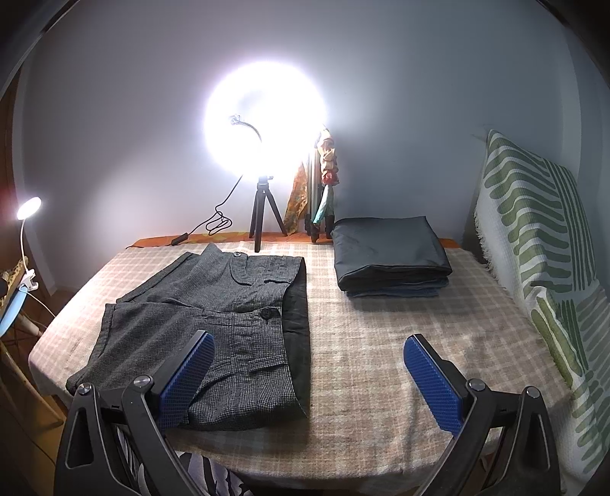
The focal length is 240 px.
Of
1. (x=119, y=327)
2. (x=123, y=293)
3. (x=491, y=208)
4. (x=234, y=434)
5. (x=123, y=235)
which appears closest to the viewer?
(x=234, y=434)

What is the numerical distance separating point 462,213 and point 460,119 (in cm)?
32.3

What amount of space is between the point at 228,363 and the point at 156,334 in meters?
0.142

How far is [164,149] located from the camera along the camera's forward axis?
1.872 feet

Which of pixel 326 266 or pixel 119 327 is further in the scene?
pixel 326 266

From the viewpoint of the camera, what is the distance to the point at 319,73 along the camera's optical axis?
1.559 ft

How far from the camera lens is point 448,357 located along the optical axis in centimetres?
30.9

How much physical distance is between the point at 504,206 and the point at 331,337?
2.052ft

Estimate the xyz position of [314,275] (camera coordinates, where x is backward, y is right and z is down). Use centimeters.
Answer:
(-52.2, 1.6, 2.7)

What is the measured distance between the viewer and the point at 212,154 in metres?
0.588

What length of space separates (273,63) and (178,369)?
69.3 centimetres

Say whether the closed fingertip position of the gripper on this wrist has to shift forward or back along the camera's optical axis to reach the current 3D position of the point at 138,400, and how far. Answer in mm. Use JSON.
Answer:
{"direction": "back", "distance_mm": 78}

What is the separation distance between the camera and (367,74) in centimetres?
47.1

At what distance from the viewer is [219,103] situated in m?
0.428

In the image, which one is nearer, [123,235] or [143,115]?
[143,115]

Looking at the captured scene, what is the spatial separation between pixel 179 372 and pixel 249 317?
30.2 centimetres

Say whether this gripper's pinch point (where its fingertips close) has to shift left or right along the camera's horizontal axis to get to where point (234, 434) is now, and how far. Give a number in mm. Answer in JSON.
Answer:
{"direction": "left", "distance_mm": 91}

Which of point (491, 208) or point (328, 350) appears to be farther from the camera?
point (491, 208)

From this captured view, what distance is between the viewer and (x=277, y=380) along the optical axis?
0.271 metres

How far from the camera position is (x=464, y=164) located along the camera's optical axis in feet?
1.911

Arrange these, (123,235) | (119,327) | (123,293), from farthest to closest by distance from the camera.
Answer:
(123,235) > (123,293) > (119,327)

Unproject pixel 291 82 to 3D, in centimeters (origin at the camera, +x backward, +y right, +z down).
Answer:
(-41.9, -3.7, -41.5)

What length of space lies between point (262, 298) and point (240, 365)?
0.127 m

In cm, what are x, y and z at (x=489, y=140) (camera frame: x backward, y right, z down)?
(-50.6, 58.8, -39.7)

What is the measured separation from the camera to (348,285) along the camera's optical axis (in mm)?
430

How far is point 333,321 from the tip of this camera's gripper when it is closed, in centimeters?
28.4

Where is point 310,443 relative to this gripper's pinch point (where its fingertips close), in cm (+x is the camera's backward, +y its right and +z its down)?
(-8.8, 0.3, 17.5)
